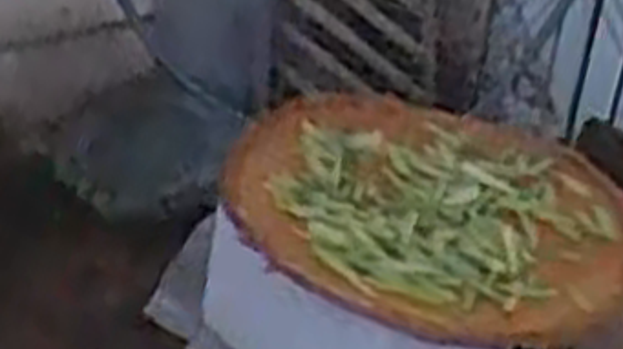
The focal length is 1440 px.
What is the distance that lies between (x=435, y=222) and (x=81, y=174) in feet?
2.589

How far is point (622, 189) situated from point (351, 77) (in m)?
0.552

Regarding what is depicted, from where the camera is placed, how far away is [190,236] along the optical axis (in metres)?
2.182

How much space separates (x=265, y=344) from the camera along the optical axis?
158.4 cm

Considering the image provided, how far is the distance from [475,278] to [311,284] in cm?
17.1

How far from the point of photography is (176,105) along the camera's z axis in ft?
7.073

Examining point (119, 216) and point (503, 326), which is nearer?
point (503, 326)

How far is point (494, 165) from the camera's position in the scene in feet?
5.640

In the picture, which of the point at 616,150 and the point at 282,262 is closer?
the point at 282,262

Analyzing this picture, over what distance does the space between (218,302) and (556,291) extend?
0.364m

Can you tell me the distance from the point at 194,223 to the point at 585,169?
26.83 inches

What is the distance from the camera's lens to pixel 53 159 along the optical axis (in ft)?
7.297

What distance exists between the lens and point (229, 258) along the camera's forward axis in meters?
1.507

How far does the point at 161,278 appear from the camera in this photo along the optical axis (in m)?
2.176

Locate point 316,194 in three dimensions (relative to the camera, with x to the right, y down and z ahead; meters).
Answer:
(0.006, 0.023, 1.618)

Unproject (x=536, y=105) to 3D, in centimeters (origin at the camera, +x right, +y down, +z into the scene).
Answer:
(29.0, -9.0, 185.8)

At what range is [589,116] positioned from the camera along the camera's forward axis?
1872mm

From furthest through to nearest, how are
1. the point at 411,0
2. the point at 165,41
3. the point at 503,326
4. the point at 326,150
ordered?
1. the point at 165,41
2. the point at 411,0
3. the point at 326,150
4. the point at 503,326

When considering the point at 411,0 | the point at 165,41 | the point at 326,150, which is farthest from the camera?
the point at 165,41

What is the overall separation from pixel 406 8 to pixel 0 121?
65.9cm

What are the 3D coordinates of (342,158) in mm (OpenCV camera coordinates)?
(36, -19, 1669)

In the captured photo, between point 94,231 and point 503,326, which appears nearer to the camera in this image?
point 503,326

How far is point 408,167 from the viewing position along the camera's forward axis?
1.689 meters
